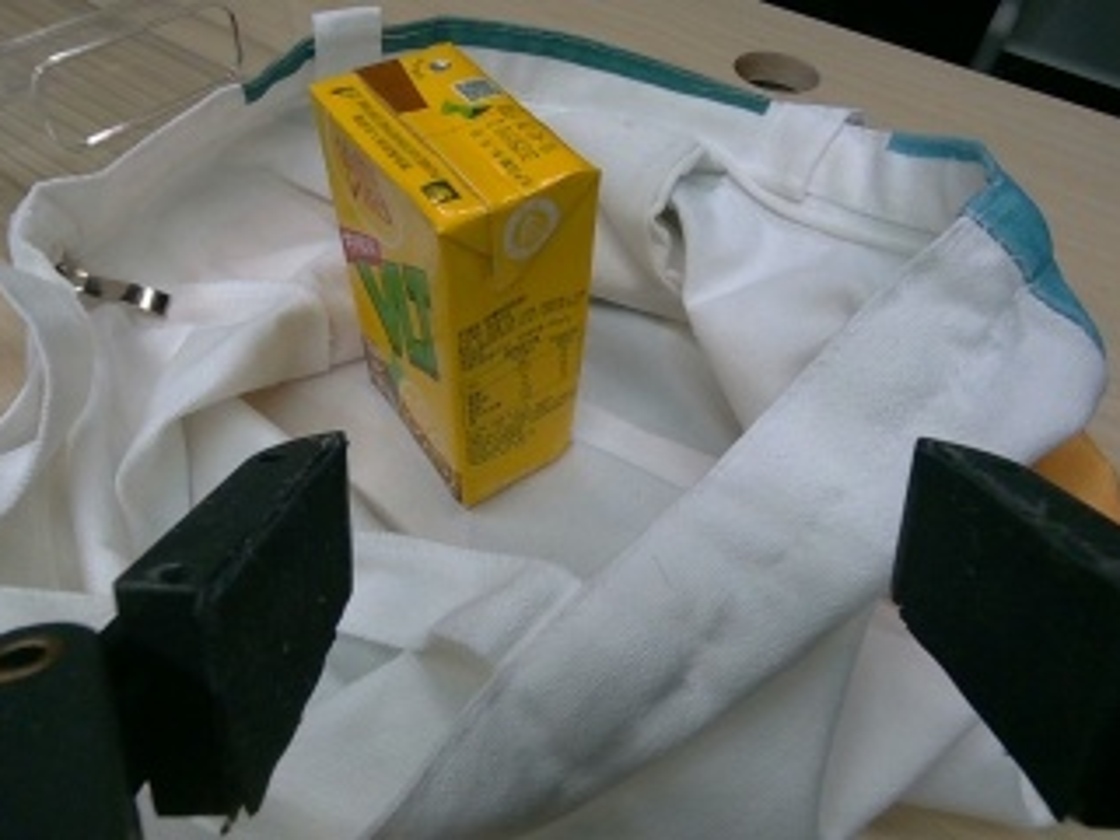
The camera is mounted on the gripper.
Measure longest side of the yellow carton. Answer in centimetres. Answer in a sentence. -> End to end, the yellow carton spans about 12.0 centimeters.
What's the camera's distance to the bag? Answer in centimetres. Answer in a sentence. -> The picture puts the bag at a depth of 13.4 centimeters.
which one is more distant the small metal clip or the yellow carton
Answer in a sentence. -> Between the small metal clip and the yellow carton, the more distant from the lens is the small metal clip.
